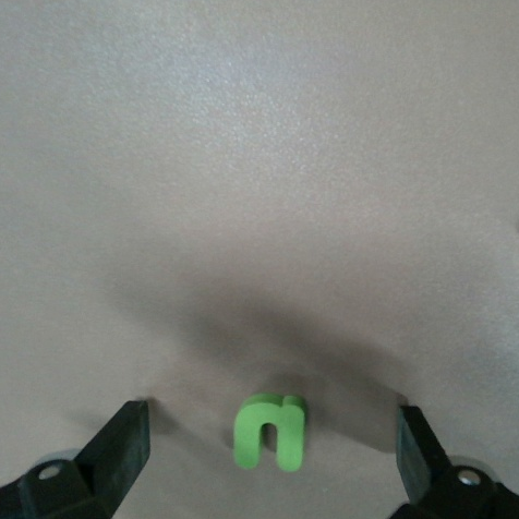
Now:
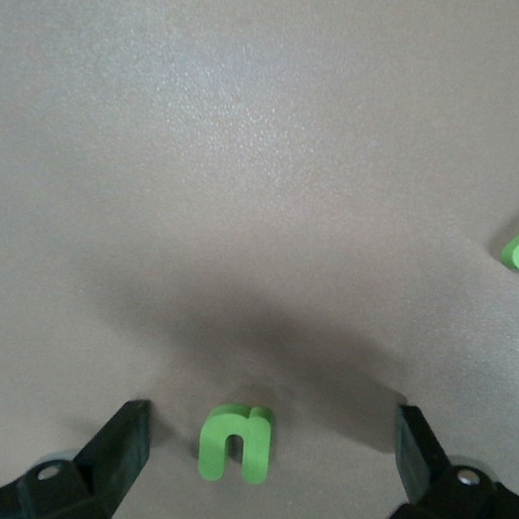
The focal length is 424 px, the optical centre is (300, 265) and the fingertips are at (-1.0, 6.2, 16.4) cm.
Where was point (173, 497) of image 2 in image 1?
[209, 486]
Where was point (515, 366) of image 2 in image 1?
out of view
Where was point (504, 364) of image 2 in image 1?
out of view
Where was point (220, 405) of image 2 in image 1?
[253, 394]
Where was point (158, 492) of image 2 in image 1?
[193, 482]
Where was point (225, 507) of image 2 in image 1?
[261, 495]
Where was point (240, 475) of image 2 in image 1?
[275, 463]
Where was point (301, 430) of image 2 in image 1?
[334, 417]
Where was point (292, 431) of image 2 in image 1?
[326, 419]
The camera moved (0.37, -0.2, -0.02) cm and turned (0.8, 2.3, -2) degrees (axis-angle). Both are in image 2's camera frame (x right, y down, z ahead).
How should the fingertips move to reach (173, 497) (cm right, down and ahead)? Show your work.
Same point in image 1: (209, 486)
Lens distortion: small
With the camera's turn undone = (209, 486) rotated by (-0.8, -2.3, 2) degrees = (182, 492)
Shift in x = 182 - 173 = 9 px, too small to triangulate
Depth by eye ≈ 14.9 cm
Right of the camera ≈ -4.5 cm
Down from the camera ≈ 8.3 cm
Offset = (right, down, depth) - fingertips = (-4.5, 8.3, 14.9) - (-1.0, 6.2, 16.4) = (-3.5, 2.1, -1.5) cm
Between the fingers? no
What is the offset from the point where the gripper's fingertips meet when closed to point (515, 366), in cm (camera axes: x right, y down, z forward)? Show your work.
Same point in image 1: out of view, so can't triangulate
Depth by eye ≈ 14.4 cm
Right of the camera = (x - centre x) × depth / focal length = (515 - 300) × 14.4 / 424 = 7.3 cm
Down from the camera = (y - centre y) × depth / focal length = (366 - 265) × 14.4 / 424 = 3.4 cm
Offset = (right, down, depth) - fingertips = (7.3, 3.4, 14.4) - (-1.0, 6.2, 16.4) = (8.3, -2.8, -2.0) cm
Between the fingers? no
